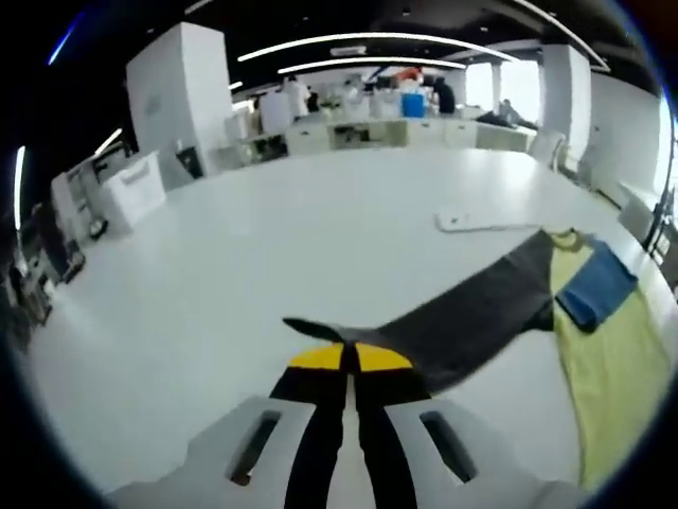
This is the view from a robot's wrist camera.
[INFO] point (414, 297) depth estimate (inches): 9.8
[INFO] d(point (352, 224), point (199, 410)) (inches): 14.0
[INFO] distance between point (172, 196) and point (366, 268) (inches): 38.5
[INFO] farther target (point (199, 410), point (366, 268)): point (366, 268)
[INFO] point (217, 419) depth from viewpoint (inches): 5.7
